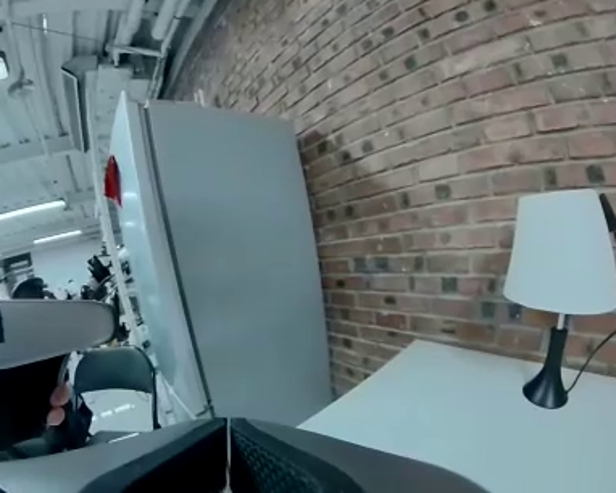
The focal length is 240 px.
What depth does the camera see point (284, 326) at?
It's roughly 72.3 cm from the lens.

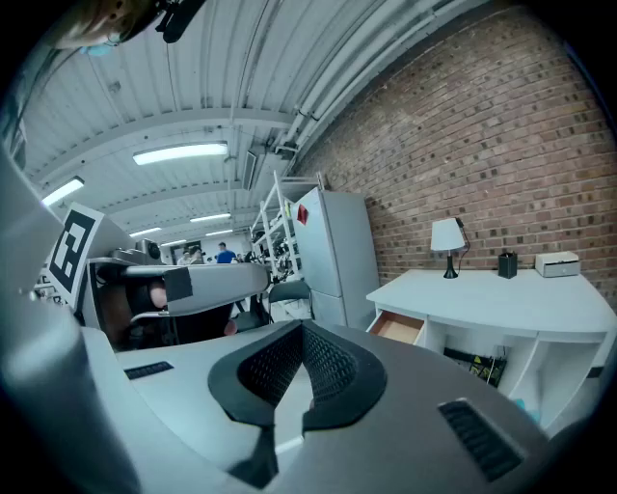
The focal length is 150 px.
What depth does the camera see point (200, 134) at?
It's roughly 143.3 cm from the lens.

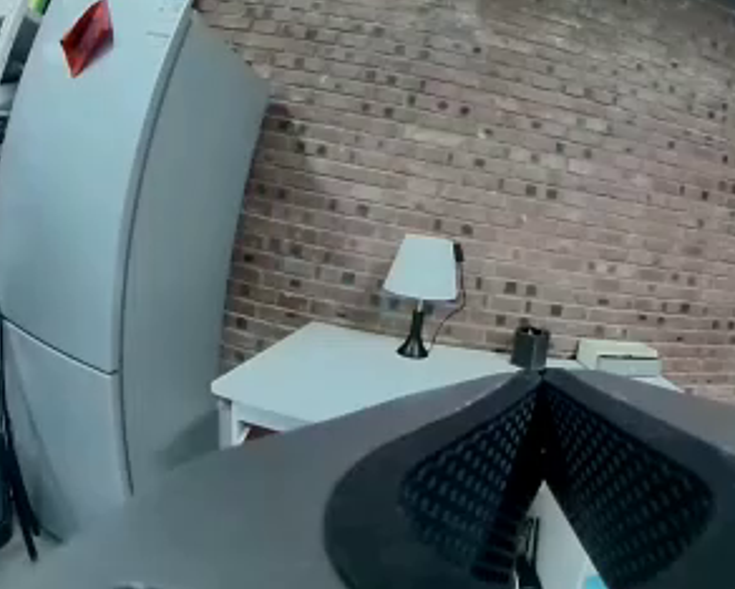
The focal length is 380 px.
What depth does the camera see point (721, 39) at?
It's roughly 89.7 cm from the lens.

